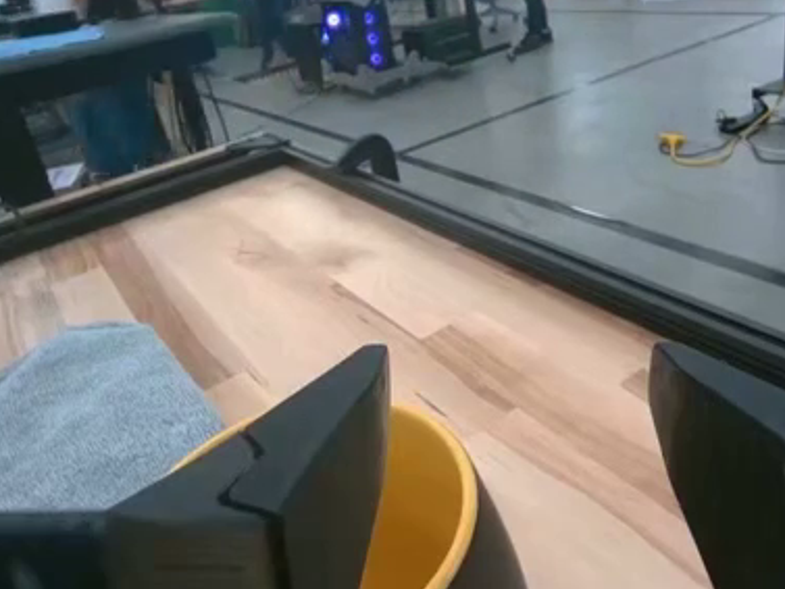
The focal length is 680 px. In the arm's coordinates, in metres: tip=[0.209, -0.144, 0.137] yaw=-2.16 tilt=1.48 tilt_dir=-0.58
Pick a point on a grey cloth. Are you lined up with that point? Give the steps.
Grey cloth: at (76, 425)
Going straight down, the gripper lands: below the picture
Gap right in the picture: about -0.225 m
Gap up in the picture: about 0.183 m
Picture right, in the arm's axes = (cos(yaw), sin(yaw)) = (cos(-2.16), sin(-2.16)) = (-0.556, -0.831)
Picture up, in the arm's axes = (-sin(yaw), cos(yaw)) = (0.831, -0.556)
Move = gap right * picture right + gap up * picture up = -0.225 * (-0.556, -0.831) + 0.183 * (0.831, -0.556) = (0.277, 0.085) m
Goal = tip + move = (0.209, -0.144) + (0.277, 0.085) = (0.486, -0.059) m
Length of the move = sqrt(0.277^2 + 0.085^2) = 0.290 m
Lined up (within 0.02 m)? 0.290 >= 0.02, so no
